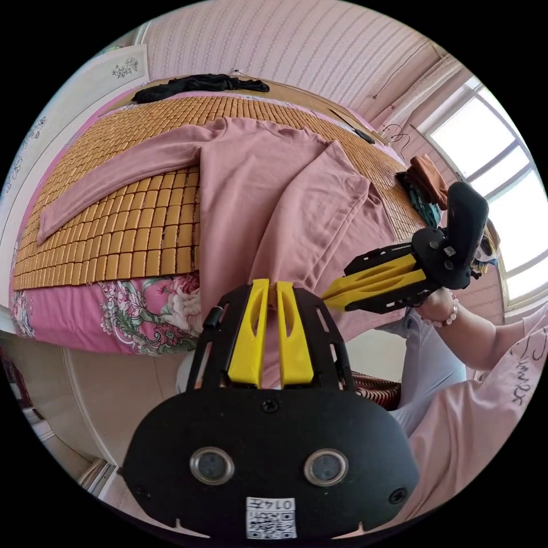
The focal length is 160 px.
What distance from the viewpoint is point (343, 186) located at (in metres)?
0.364

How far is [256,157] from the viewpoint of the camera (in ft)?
1.011

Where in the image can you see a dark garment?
(200, 85)

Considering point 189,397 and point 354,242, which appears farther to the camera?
point 354,242

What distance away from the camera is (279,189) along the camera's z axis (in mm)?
300

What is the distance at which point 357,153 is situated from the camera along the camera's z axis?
569mm

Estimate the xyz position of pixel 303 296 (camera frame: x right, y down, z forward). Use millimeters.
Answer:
(18, 12, 105)

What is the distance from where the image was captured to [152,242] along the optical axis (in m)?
0.206

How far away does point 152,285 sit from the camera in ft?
0.648

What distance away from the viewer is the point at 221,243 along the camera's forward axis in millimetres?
226

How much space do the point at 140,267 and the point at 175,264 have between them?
5.9cm

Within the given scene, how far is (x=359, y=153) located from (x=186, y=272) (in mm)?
883

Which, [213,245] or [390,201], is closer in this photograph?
[213,245]

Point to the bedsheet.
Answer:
(114, 314)

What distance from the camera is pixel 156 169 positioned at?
22.1cm

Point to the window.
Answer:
(502, 188)

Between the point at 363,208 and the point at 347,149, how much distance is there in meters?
0.428

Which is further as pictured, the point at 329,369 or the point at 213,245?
the point at 213,245

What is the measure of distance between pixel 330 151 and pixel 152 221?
0.535 m

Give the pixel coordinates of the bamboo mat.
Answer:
(131,228)

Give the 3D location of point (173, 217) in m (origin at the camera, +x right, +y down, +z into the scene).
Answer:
(-0.171, -0.102, 0.225)
